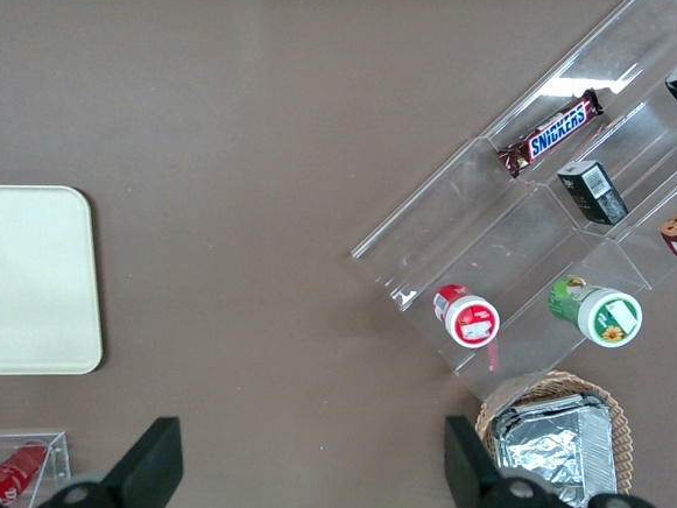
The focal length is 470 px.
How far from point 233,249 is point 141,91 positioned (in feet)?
0.75

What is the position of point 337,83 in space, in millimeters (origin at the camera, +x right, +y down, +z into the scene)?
(-1, -216, 589)

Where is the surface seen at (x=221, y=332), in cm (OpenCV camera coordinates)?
(-16.1, 10.9, 63.9)

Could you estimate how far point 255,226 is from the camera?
0.62m

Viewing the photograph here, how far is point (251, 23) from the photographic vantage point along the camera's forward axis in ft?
1.90

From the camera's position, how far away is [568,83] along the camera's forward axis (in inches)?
22.98

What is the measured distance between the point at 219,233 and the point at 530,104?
0.43 m

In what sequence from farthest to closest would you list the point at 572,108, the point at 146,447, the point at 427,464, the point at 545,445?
the point at 427,464
the point at 545,445
the point at 572,108
the point at 146,447

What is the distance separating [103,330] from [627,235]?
670mm

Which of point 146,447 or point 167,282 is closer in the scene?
point 146,447

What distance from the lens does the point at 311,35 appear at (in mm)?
580

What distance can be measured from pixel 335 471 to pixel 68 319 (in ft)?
1.41

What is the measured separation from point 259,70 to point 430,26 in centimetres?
22.0

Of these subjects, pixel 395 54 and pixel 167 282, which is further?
pixel 167 282

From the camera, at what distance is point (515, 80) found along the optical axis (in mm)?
589

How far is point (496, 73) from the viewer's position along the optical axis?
588 millimetres

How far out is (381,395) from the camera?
65.0cm

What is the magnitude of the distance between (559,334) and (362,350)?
260 mm

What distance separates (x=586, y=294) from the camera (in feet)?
1.42

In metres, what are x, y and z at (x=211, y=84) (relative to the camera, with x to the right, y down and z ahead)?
(-0.159, -0.213, 0.589)

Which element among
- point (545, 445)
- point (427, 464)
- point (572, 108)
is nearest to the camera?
point (572, 108)

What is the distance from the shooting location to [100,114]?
59.8cm

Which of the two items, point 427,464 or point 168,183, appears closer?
point 168,183
